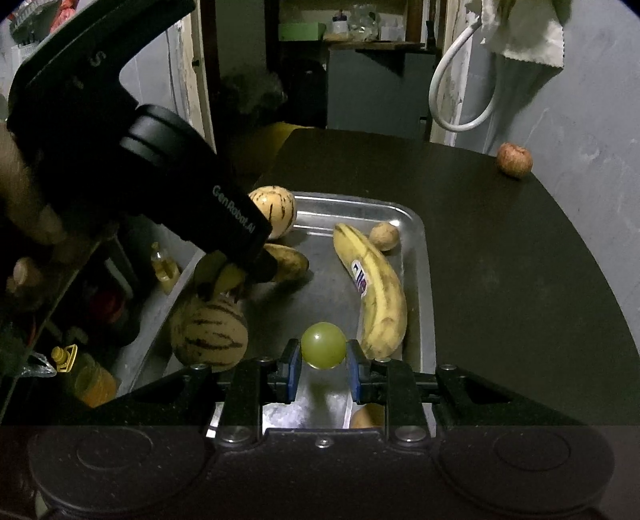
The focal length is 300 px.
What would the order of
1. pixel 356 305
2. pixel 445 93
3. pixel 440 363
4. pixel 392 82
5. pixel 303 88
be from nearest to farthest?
1. pixel 440 363
2. pixel 356 305
3. pixel 445 93
4. pixel 392 82
5. pixel 303 88

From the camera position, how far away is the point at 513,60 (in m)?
0.460

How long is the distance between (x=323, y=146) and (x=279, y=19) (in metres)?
1.731

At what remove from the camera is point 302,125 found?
157.9cm

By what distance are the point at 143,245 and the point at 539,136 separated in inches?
54.89

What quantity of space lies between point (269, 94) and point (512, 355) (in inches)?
65.99

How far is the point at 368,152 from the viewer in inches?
17.76

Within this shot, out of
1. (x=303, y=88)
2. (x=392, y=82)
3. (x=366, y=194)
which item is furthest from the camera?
(x=303, y=88)

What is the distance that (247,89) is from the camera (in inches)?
55.06

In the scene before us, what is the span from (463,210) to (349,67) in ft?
2.939

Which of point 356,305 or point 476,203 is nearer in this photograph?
point 356,305

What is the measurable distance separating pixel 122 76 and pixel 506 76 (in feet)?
3.621

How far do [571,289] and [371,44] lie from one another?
1.026 meters

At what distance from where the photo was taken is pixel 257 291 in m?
0.248

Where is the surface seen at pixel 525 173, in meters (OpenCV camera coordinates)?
(0.347, -0.175, 0.409)

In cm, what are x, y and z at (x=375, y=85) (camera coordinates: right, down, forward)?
(19.3, -71.5, 95.7)

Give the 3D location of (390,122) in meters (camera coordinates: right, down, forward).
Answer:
(0.262, -0.608, 1.060)

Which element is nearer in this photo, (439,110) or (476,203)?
(476,203)

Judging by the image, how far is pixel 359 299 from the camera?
0.244m

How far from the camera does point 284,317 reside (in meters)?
0.231

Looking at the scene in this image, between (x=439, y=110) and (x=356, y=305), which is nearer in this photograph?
(x=356, y=305)

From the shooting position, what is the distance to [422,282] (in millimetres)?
236

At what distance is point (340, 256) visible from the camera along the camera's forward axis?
0.846ft
